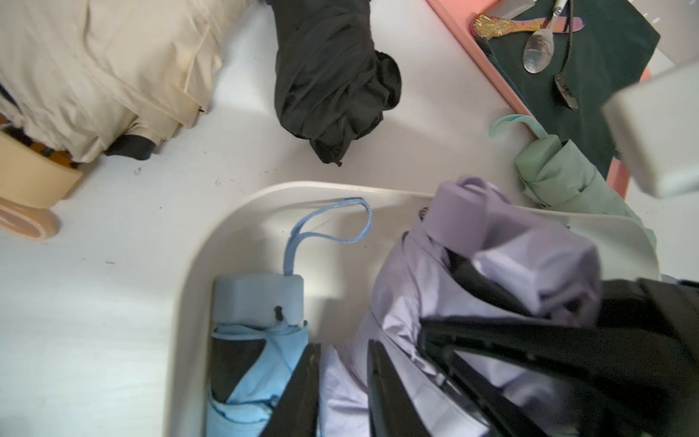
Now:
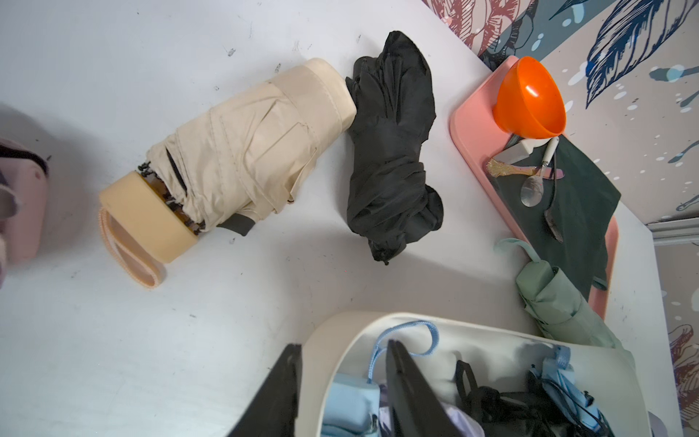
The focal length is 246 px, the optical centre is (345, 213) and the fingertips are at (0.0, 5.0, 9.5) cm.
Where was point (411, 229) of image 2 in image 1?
[356, 111]
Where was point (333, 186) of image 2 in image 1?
[262, 84]
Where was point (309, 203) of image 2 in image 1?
[232, 109]
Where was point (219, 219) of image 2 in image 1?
[96, 142]
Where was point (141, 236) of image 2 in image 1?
out of view
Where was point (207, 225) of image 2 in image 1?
[75, 151]
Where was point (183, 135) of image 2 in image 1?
out of view
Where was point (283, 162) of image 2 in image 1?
[154, 46]
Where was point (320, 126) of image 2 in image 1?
out of view
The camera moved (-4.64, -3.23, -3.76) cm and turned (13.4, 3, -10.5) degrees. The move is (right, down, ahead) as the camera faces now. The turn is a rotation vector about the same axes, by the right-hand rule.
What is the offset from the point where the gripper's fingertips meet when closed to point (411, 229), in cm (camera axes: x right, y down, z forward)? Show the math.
Same point in image 1: (356, 111)
Lens distortion: small
Without the rotation = (356, 111) rotated by (-13.4, -3, 10.5) degrees = (355, 176)
Parallax in x = 355 - 411 = -56 px
Pixels from centre = 355 - 345 = 10 px
Depth = (focal length · move right - pixels from centre · move ahead) / parallax = (246 · (-4.64) - 10 · (-3.76)) / (-56) = (-1141.44 - (-37.6)) / (-56) = -1103.84 / (-56) = 19.7 cm
Right of the camera = (x - centre x) · depth / focal length = (411 - 345) · 19.7 / 246 = 5.3 cm
Down from the camera = (y - centre y) · depth / focal length = (229 - 213) · 19.7 / 246 = 1.3 cm
From the fingertips = (right, down, depth) - fingertips = (5.3, 1.3, 19.7) - (0.0, 5.0, 9.5) = (5.3, -3.7, 10.2) cm
Between the fingers? no
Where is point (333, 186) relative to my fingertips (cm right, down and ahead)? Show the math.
Same point in image 1: (262, 84)
Lens distortion: small
Without the rotation = (262, 84) rotated by (-13.4, -3, 10.5) degrees = (274, 136)
Parallax in x = 274 - 333 = -59 px
Pixels from centre = 274 - 345 = -71 px
Depth = (focal length · move right - pixels from centre · move ahead) / parallax = (246 · (-4.64) - (-71) · (-3.76)) / (-59) = (-1141.44 - 266.96) / (-59) = -1408.4 / (-59) = 23.9 cm
Right of the camera ≈ -1.1 cm
Down from the camera ≈ -2.4 cm
From the fingertips = (right, down, depth) - fingertips = (-1.1, -2.4, 23.9) - (0.0, 5.0, 9.5) = (-1.1, -7.4, 14.4) cm
Between the fingers? no
